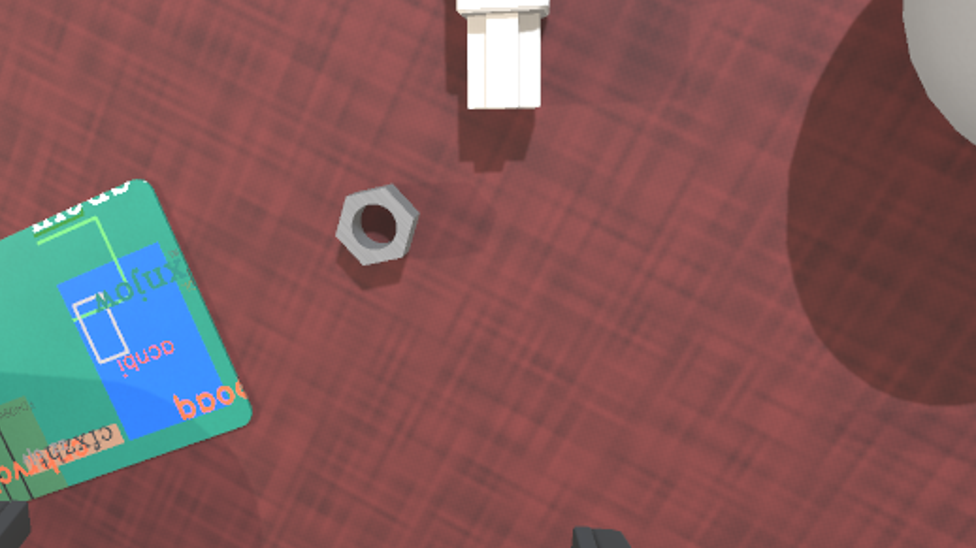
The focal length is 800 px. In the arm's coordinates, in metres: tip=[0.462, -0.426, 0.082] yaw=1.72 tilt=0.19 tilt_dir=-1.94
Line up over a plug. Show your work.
Plug: pixel (504, 4)
Going straight down, the gripper lands at: (378, 395)
Error right in the image ≈ 0.020 m
Error up in the image ≈ 0.073 m
Image right, in the arm's axes = (cos(yaw), sin(yaw)) = (cos(1.72), sin(1.72)) = (-0.149, 0.989)
Image up, in the arm's axes = (-sin(yaw), cos(yaw)) = (-0.989, -0.149)
Move = error right * image right + error up * image up = 0.020 * (-0.149, 0.989) + 0.073 * (-0.989, -0.149) = (-0.075, 0.009) m
Target = tip + move = (0.462, -0.426) + (-0.075, 0.009) = (0.387, -0.417) m
Length of the move = sqrt((-0.075)^2 + 0.009^2) = 0.076 m
Lined up before moving (within 0.02 m)? 0.076 >= 0.02, so no
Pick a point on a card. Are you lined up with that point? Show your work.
Card: pixel (46, 358)
Going straight down, the gripper lands at: (378, 395)
Error right in the image ≈ -0.072 m
Error up in the image ≈ 0.001 m
Image right, in the arm's axes = (cos(yaw), sin(yaw)) = (cos(1.72), sin(1.72)) = (-0.149, 0.989)
Image up, in the arm's axes = (-sin(yaw), cos(yaw)) = (-0.989, -0.149)
Move = error right * image right + error up * image up = -0.072 * (-0.149, 0.989) + 0.001 * (-0.989, -0.149) = (0.010, -0.071) m
Target = tip + move = (0.462, -0.426) + (0.010, -0.071) = (0.472, -0.497) m
Length of the move = sqrt(0.010^2 + (-0.071)^2) = 0.072 m
Lined up (within 0.02 m)? 0.072 >= 0.02, so no
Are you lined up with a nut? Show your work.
Nut: pixel (360, 240)
Going straight down, the gripper lands at: (378, 395)
Error right in the image ≈ -0.003 m
Error up in the image ≈ 0.032 m
Image right, in the arm's axes = (cos(yaw), sin(yaw)) = (cos(1.72), sin(1.72)) = (-0.149, 0.989)
Image up, in the arm's axes = (-sin(yaw), cos(yaw)) = (-0.989, -0.149)
Move = error right * image right + error up * image up = -0.003 * (-0.149, 0.989) + 0.032 * (-0.989, -0.149) = (-0.031, -0.008) m
Target = tip + move = (0.462, -0.426) + (-0.031, -0.008) = (0.431, -0.434) m
Length of the move = sqrt((-0.031)^2 + (-0.008)^2) = 0.032 m
Lined up (within 0.02 m)? 0.032 >= 0.02, so no
